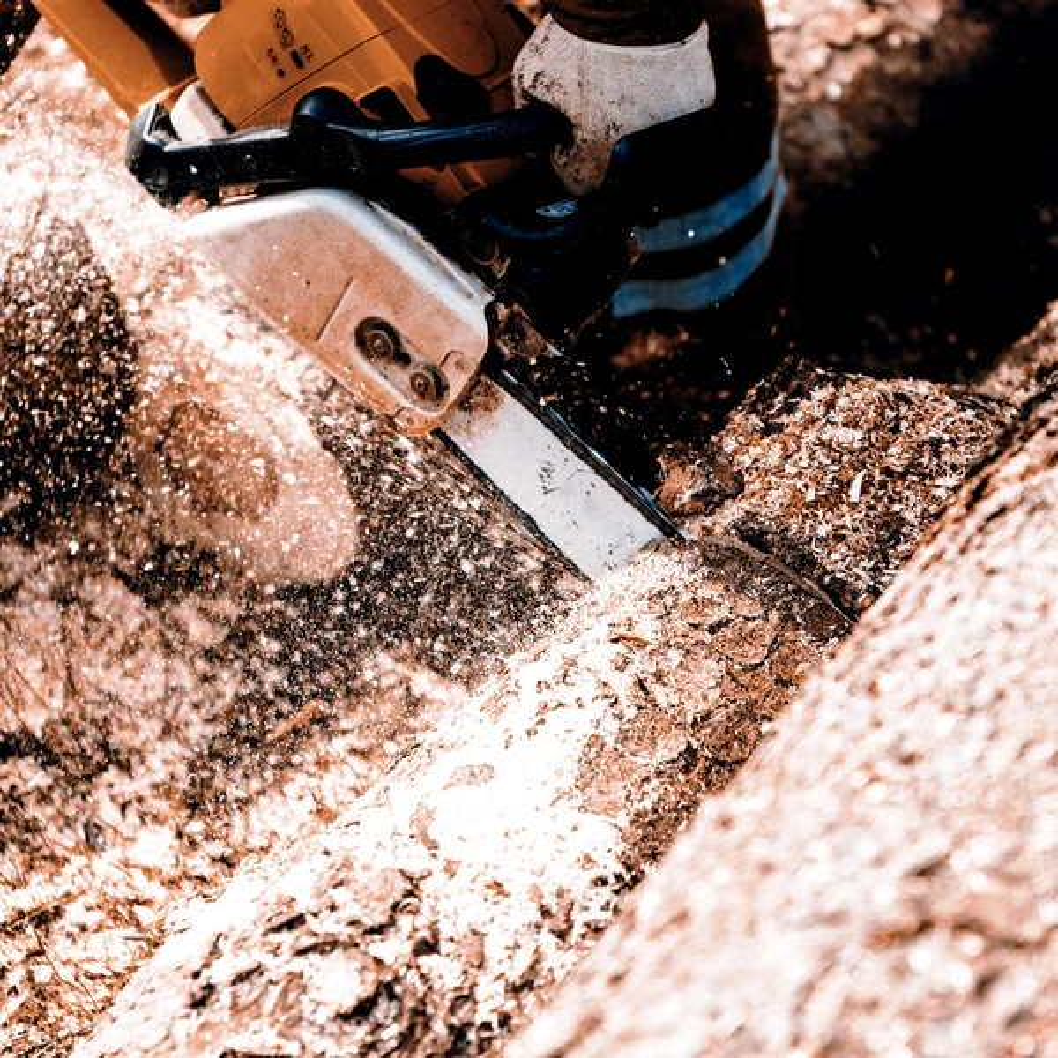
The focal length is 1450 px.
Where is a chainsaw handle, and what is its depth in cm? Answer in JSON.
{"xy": [327, 149], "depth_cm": 86.4}
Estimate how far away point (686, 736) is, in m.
0.787
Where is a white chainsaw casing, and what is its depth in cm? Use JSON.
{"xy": [355, 288], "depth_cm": 91.6}
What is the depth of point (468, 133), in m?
0.838
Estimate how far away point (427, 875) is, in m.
0.735
